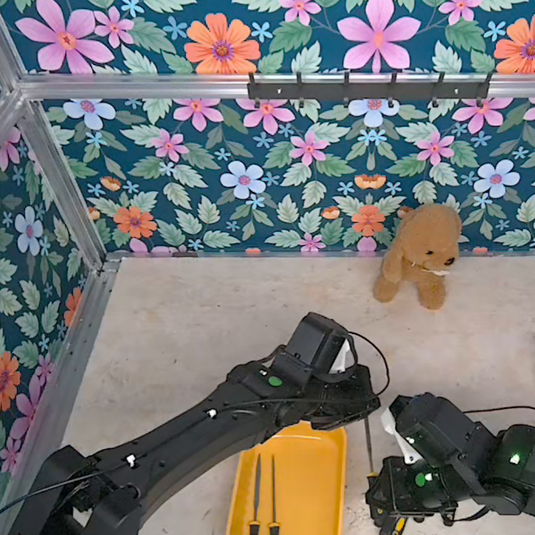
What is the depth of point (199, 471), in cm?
54.4
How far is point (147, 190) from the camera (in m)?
1.142
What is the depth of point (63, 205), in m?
1.135
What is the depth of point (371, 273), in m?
1.202
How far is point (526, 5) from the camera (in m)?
0.867
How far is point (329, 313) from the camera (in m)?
1.141
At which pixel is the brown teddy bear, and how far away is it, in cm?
(423, 251), 101.8 cm
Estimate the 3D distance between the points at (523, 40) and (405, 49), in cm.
18.8
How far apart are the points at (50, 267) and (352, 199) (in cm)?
61.1
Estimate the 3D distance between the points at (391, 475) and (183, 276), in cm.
71.3
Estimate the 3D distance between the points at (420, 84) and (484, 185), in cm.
28.2
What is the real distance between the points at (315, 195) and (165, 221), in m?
0.325
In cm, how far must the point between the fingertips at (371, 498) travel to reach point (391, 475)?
10.9
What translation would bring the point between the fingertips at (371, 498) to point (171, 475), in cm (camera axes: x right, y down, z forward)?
-19.2, -10.9, -26.2
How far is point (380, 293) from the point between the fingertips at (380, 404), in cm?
34.6
